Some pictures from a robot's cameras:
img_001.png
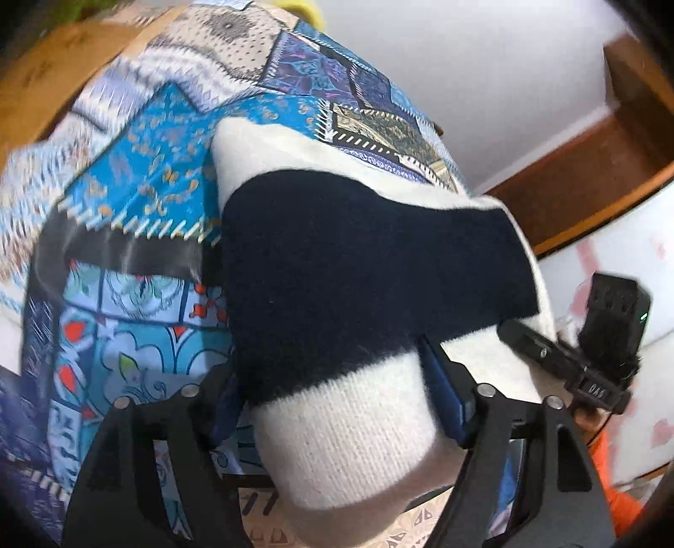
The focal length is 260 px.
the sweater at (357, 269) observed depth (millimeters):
100
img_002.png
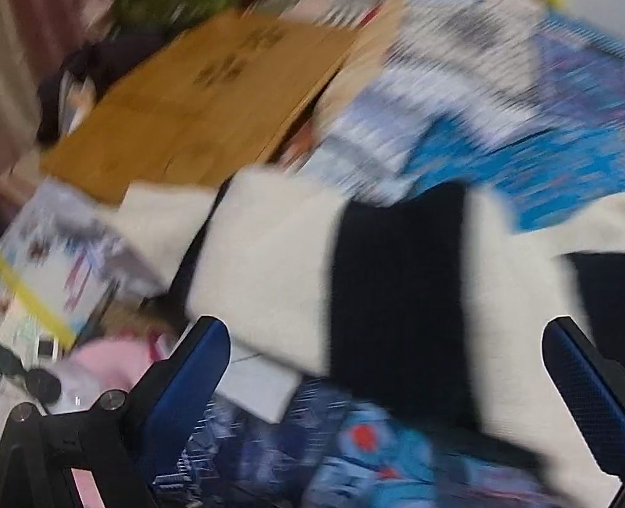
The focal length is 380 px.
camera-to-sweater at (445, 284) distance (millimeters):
192
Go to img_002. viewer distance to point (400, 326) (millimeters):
195
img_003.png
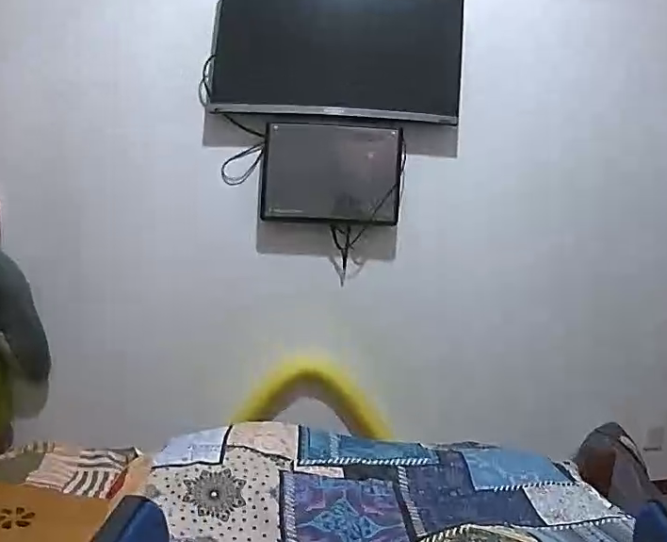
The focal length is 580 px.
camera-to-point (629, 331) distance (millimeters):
1820
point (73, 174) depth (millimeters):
1699
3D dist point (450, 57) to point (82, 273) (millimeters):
1310
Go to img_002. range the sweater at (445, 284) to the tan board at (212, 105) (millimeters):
397
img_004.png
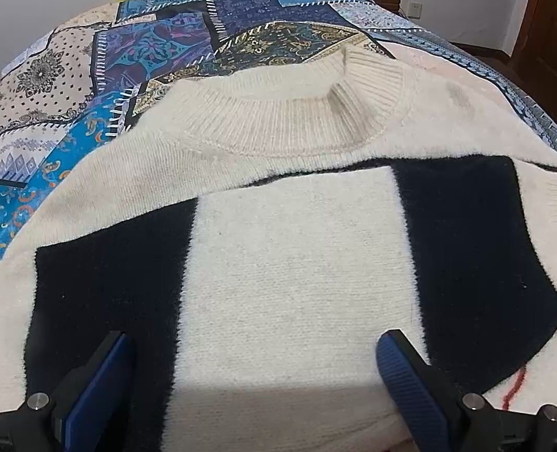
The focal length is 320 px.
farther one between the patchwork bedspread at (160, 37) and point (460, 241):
patchwork bedspread at (160, 37)
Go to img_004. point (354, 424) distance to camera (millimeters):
85
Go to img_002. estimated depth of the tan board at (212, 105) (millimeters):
461
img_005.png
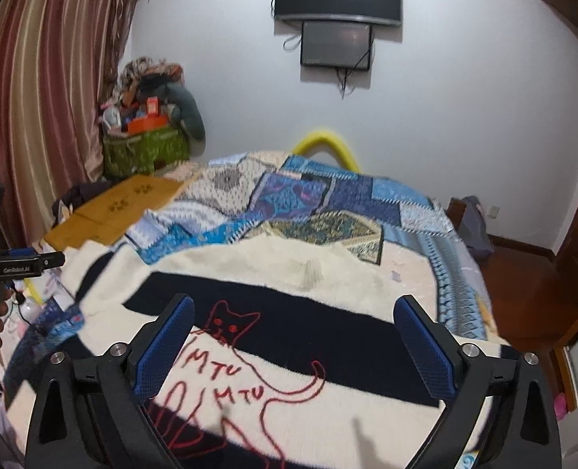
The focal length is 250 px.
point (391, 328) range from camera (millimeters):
259
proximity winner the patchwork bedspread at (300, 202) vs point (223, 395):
point (223, 395)
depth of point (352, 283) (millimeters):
304
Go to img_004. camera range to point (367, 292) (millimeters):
116
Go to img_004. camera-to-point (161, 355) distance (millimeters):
104
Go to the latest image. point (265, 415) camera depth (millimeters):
165
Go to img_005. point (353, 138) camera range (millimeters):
1397
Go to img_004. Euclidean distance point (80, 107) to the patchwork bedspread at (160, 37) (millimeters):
167
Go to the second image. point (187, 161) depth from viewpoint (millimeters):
400
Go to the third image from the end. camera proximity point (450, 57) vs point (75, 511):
point (75, 511)
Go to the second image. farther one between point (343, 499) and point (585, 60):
point (585, 60)
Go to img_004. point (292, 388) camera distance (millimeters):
94
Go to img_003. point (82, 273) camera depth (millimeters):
1716
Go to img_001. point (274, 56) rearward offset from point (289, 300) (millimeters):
258
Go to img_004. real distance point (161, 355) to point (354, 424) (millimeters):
72
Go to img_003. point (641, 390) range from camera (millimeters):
1840
